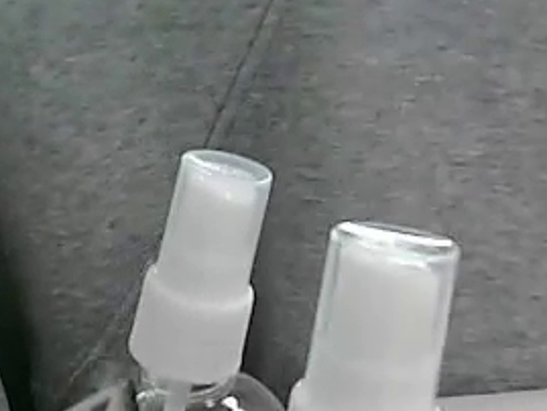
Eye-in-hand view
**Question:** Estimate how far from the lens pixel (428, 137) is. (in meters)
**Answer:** 0.367

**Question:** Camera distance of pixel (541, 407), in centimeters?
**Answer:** 38.3

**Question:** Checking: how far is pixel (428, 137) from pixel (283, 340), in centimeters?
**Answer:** 10.5

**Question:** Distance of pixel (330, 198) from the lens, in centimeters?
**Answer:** 36.0

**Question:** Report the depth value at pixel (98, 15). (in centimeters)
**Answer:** 35.0

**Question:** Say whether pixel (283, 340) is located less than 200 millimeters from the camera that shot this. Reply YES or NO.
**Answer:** NO

